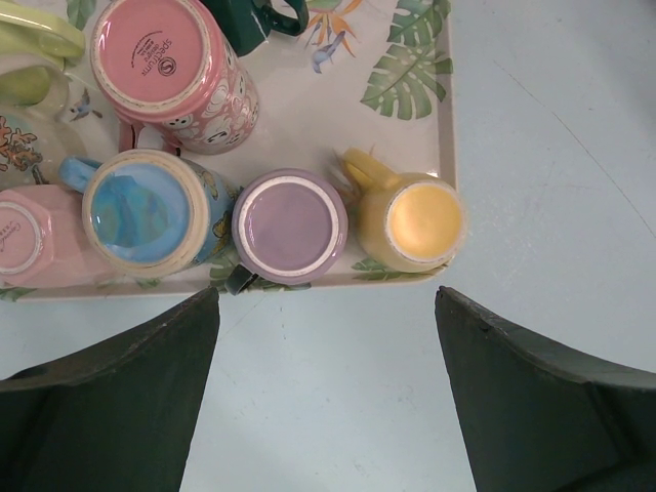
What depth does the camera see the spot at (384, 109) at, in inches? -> 14.3 in
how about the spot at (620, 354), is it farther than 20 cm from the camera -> yes
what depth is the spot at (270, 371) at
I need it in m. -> 0.378 m
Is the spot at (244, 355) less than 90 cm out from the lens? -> yes
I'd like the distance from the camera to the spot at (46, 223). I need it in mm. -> 260 mm
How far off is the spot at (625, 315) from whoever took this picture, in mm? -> 371 mm
